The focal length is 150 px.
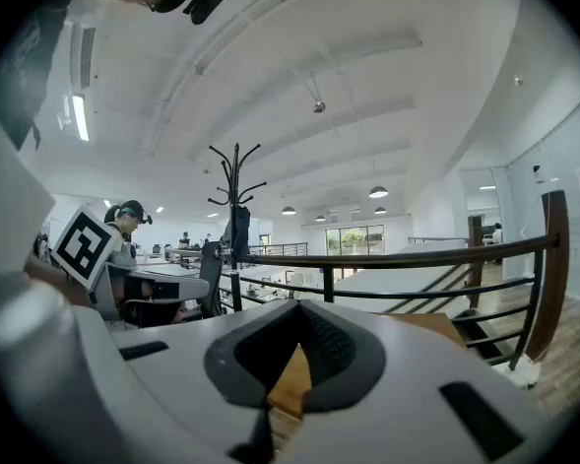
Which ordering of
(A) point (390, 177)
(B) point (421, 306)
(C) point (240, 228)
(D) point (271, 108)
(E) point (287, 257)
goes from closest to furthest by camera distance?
1. (C) point (240, 228)
2. (E) point (287, 257)
3. (B) point (421, 306)
4. (D) point (271, 108)
5. (A) point (390, 177)

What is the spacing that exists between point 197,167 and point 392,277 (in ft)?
17.37

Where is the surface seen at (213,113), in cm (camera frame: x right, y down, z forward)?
(-159.8, -240.0, 236.9)

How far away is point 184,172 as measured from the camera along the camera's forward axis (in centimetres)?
384.7

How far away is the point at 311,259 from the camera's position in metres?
0.97

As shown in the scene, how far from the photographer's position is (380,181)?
4676mm

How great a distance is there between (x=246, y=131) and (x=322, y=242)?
441.2cm

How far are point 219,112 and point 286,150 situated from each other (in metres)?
1.97

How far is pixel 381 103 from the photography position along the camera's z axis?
2.14 m

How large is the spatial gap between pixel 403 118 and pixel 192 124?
4704 millimetres

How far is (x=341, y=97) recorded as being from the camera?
7.107ft

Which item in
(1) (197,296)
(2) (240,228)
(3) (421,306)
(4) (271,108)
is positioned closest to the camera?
(1) (197,296)

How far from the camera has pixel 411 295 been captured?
0.65 m

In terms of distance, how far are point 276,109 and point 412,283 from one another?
389.3cm

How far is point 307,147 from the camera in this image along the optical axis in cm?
368.2

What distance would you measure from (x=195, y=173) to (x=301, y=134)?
3350 mm

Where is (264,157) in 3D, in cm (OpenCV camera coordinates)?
(-75.2, -215.6, 398.8)

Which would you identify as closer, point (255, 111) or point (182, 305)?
point (182, 305)

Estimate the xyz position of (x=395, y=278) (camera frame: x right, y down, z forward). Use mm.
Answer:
(1510, 677, 1810)

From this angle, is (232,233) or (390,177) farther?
(390,177)

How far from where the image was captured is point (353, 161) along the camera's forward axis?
157.32 inches

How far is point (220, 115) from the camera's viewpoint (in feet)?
8.06

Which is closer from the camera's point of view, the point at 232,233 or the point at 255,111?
the point at 232,233
